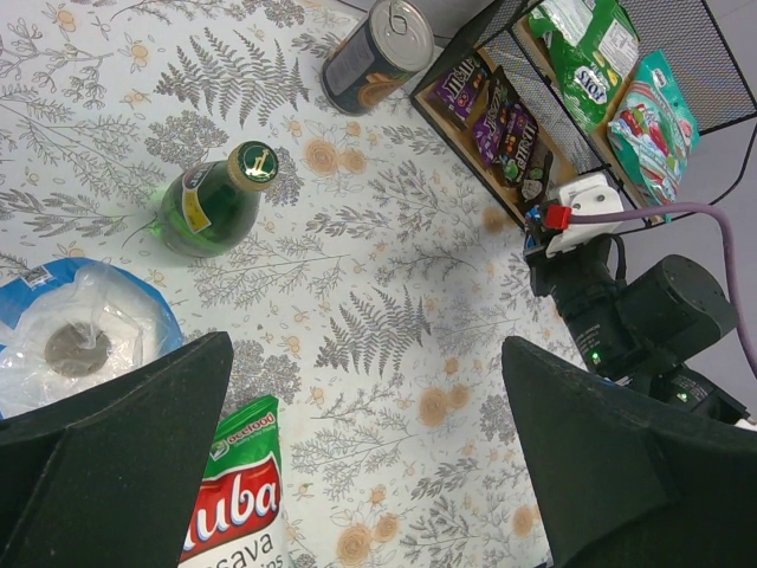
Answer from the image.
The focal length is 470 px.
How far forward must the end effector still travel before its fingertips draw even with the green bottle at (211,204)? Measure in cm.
Roughly 15.8 centimetres
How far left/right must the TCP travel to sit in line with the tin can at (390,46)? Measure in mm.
Right: 19 millimetres
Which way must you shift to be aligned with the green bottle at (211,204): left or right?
Left
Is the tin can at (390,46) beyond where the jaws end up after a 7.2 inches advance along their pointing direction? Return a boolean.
True
